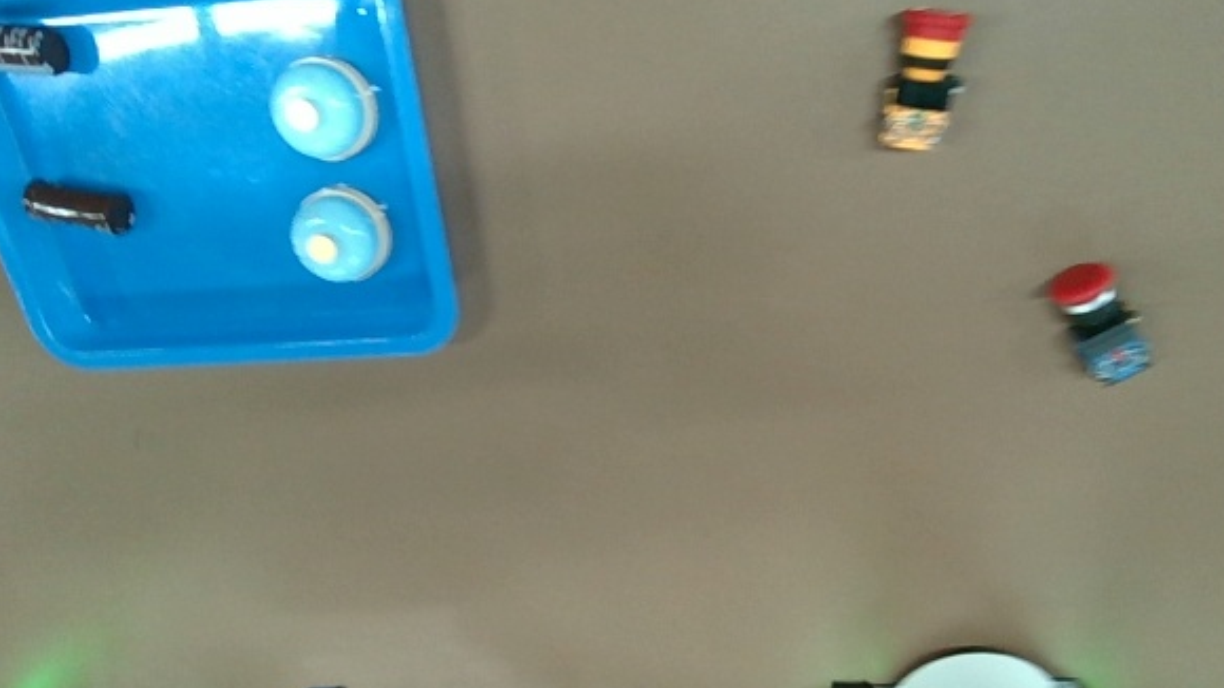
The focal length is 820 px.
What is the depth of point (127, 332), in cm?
62.1
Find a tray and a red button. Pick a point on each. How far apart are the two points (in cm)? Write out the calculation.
Tray: pixel (182, 41), depth ≈ 53.1 cm
Red button: pixel (1077, 283), depth ≈ 52.8 cm
Difference across the image ≈ 60.6 cm
Depth difference = 53.1 − 52.8 = 0.3 cm
Distance = √(difference across the image² + depth difference²) = √(60.6² + 0.3²) = 60.6 cm
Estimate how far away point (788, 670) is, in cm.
72.1
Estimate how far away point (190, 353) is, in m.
0.605
